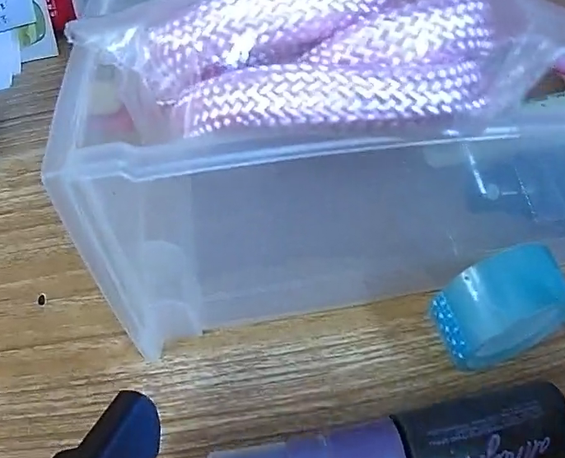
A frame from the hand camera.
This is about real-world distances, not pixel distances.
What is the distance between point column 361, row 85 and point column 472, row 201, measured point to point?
2.0 inches.
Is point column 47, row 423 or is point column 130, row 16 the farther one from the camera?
Point column 47, row 423.
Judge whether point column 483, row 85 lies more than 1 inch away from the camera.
Yes.
